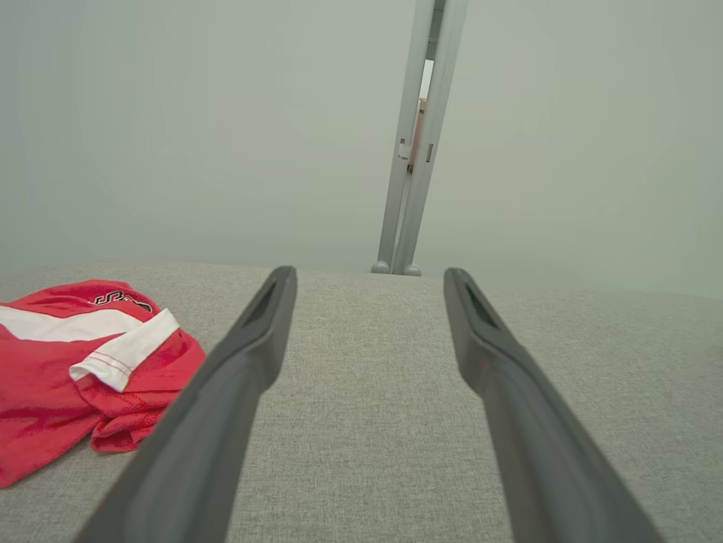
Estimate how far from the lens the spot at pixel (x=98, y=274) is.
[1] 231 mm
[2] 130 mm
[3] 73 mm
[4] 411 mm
4
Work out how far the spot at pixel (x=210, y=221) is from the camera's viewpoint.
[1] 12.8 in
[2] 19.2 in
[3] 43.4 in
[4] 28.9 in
4
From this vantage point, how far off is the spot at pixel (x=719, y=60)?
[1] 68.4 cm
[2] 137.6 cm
1
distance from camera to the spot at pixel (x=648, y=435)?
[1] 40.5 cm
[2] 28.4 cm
2
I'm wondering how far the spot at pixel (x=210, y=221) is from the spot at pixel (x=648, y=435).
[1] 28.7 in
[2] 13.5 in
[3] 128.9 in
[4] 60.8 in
1
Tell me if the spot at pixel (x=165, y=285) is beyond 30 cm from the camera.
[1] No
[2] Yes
2
